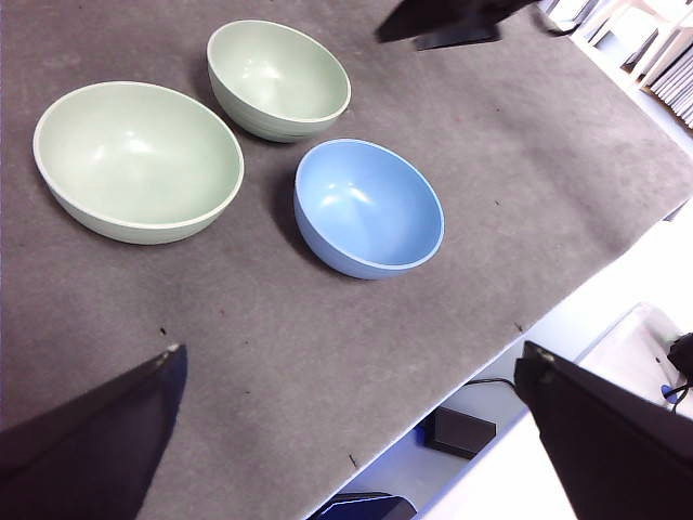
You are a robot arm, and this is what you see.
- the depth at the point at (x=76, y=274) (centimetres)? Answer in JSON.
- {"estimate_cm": 34.1}
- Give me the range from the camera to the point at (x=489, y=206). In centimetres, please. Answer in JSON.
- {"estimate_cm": 56.9}
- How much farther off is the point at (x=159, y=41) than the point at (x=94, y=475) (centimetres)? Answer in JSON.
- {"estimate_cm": 44.9}
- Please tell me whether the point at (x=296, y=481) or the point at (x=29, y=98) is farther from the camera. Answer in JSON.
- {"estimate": "point at (x=29, y=98)"}
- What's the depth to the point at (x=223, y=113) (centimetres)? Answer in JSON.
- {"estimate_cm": 48.6}
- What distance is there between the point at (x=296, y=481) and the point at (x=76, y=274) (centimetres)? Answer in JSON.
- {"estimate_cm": 33.3}
